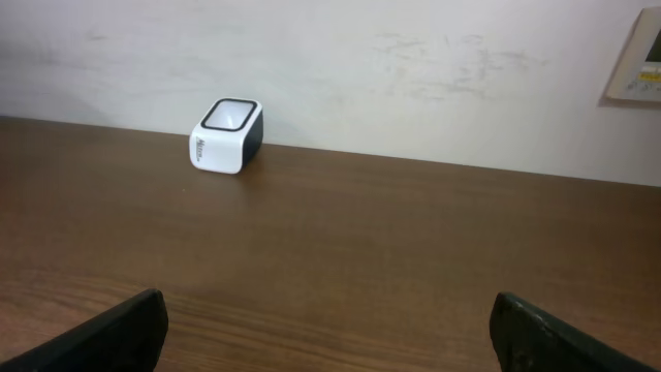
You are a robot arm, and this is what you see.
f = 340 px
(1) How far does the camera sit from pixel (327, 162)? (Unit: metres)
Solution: 0.595
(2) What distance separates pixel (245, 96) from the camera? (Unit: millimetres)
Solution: 621
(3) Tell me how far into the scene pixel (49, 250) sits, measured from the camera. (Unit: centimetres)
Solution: 36.1
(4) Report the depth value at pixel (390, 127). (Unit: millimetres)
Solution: 604
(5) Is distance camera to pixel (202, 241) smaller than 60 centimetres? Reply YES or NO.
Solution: YES
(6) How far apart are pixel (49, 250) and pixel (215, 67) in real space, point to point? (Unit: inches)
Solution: 15.2
